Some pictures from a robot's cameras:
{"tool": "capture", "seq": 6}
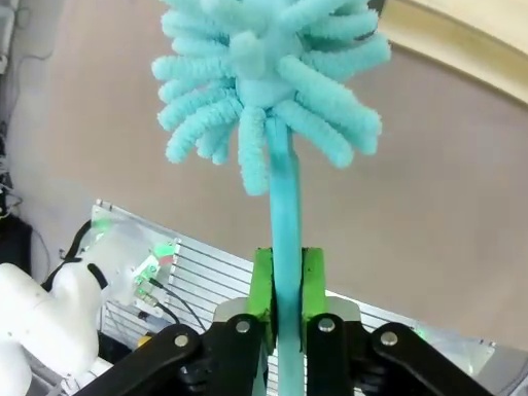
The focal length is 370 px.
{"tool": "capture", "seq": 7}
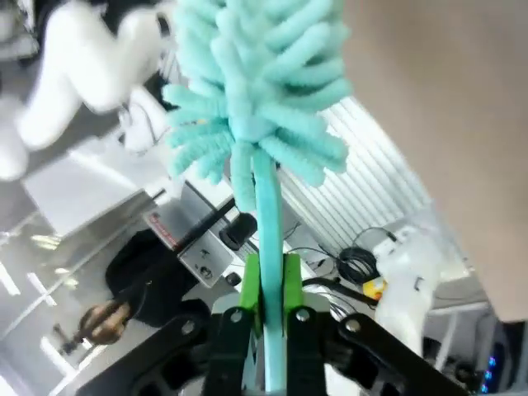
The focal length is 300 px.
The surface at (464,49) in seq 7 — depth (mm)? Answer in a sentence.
The distance between the lens and the surface at (464,49) in seq 7 is 286 mm.
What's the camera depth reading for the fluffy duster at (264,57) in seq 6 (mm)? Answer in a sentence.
The camera sees the fluffy duster at (264,57) in seq 6 at a depth of 95 mm.
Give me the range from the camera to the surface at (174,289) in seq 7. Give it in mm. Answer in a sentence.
From the lens, the surface at (174,289) in seq 7 is about 1615 mm away.
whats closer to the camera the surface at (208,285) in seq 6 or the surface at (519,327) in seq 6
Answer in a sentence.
Measured from the camera, the closer of the surface at (208,285) in seq 6 and the surface at (519,327) in seq 6 is the surface at (519,327) in seq 6.
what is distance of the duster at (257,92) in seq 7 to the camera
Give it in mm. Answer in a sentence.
The range from the camera to the duster at (257,92) in seq 7 is 96 mm.
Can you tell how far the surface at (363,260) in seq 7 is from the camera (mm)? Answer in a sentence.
The surface at (363,260) in seq 7 is at a depth of 834 mm.
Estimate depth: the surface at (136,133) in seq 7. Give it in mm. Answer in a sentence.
From where the picture was taken, the surface at (136,133) in seq 7 is about 1010 mm away.
